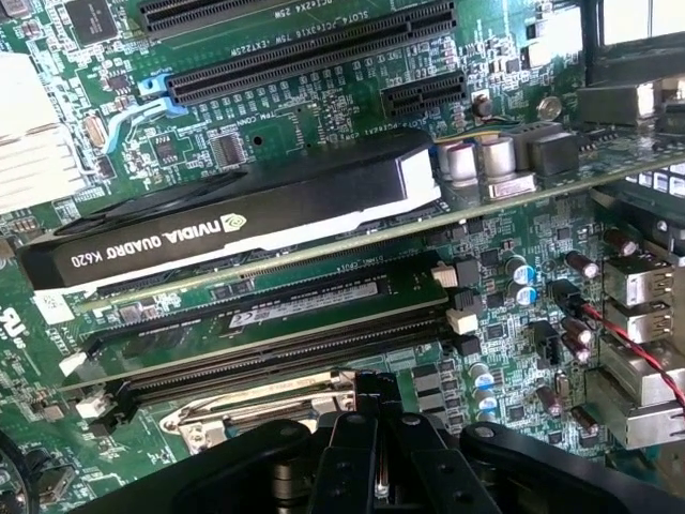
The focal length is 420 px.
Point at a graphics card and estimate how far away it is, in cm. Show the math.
Pixel: (317, 195)
Edges: (21, 265), (429, 166)
Apparent span = sqrt((429 - 21)^2 + (265 - 166)^2) = 420 px
Physical span: about 8.7 cm
Depth = focal length * physical span / apparent span = 420 * 8.7 / 420 = 8.7 cm
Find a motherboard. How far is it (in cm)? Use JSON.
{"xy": [79, 406], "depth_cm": 16.1}
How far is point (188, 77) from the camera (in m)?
0.126
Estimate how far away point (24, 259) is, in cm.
8.7
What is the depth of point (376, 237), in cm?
8.1
